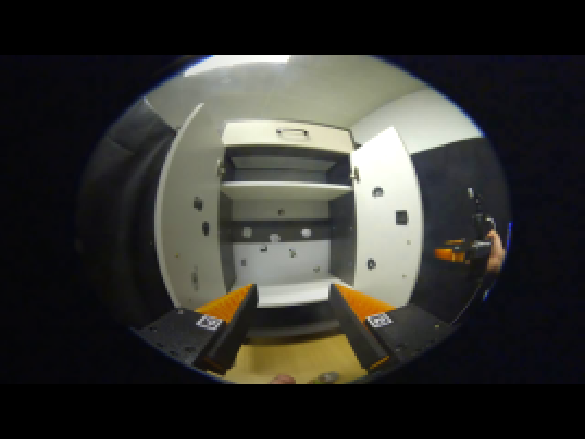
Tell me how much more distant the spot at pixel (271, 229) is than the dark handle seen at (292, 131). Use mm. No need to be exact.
~237 millimeters
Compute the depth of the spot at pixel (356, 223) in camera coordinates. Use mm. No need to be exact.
~465 millimeters
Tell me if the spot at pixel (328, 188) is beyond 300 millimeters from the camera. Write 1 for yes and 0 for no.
1
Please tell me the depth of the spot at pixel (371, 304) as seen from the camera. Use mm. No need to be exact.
~86 millimeters
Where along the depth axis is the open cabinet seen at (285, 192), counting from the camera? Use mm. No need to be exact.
~540 millimeters
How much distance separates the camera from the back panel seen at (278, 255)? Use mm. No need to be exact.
~674 millimeters
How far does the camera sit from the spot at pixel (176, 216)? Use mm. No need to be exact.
~171 millimeters
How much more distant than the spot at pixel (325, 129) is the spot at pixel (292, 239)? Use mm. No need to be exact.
~226 millimeters
